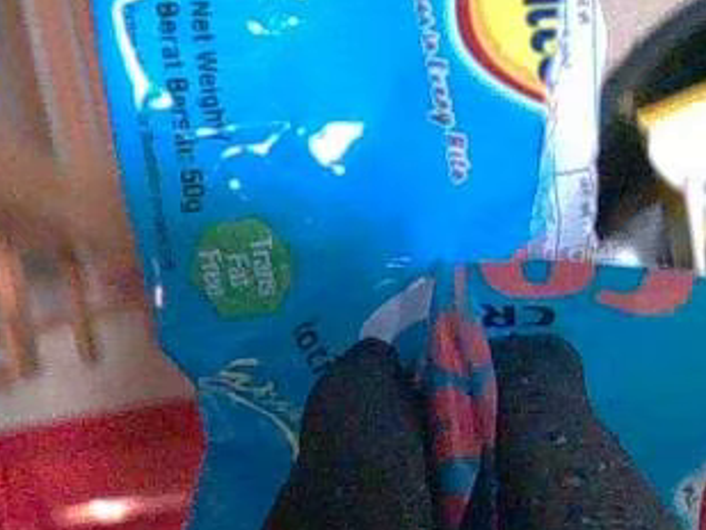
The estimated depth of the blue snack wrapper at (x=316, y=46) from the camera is 11.1 cm.
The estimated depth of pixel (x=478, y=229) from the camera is 11.3 cm.
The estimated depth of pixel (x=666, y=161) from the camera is 43.0 cm.
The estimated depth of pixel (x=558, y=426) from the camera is 7.4 cm.
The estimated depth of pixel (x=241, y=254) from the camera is 11.4 cm.
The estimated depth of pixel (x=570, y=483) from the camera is 6.8 cm.
